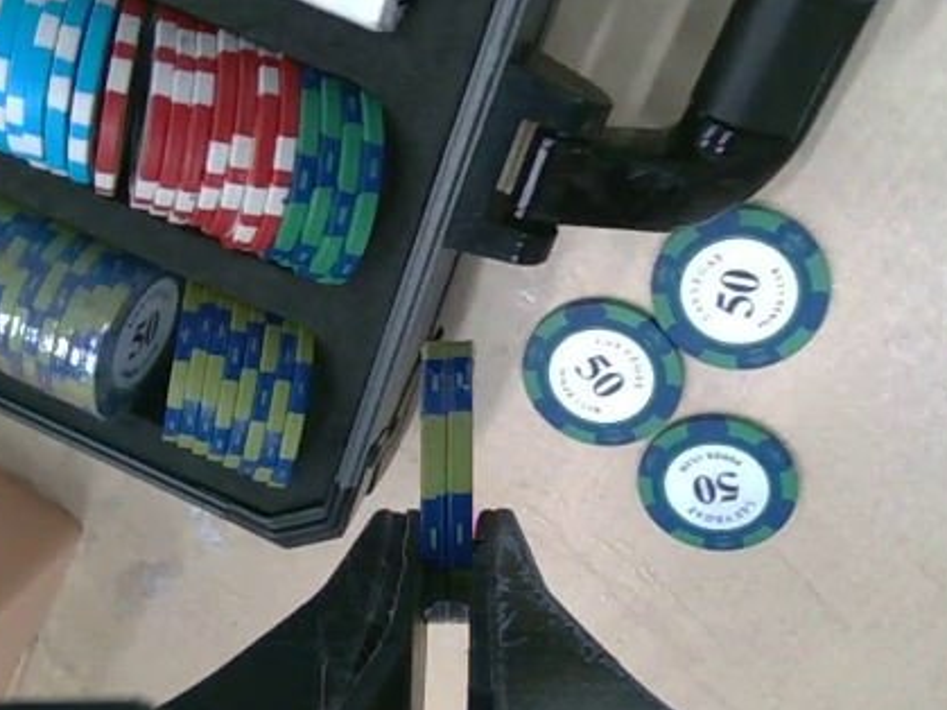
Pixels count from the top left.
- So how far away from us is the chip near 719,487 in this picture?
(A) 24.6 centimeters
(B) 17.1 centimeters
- A
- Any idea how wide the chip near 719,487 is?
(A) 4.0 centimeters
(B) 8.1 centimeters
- A
